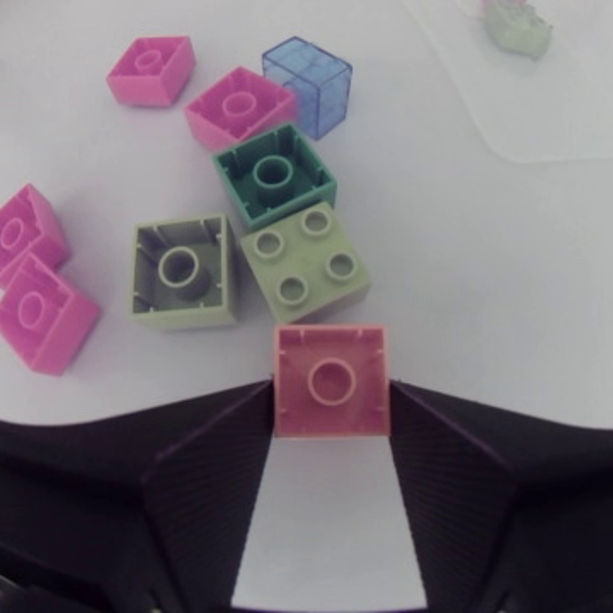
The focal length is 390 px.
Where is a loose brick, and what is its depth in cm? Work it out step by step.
Pixel: (303, 263)
Opposite edges: (259, 284), (348, 241)
Size in pixels = √((348 - 259)² + (284 - 241)²) = 99 px
Actual size ≈ 3.0 cm
Distance = focal length × actual size / size in pixels = 390 × 3.0 / 99 = 11.8 cm
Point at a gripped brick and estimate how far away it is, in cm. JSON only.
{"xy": [331, 378], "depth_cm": 13.3}
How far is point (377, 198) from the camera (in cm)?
14.7
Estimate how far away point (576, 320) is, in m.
0.14
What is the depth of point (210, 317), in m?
0.11
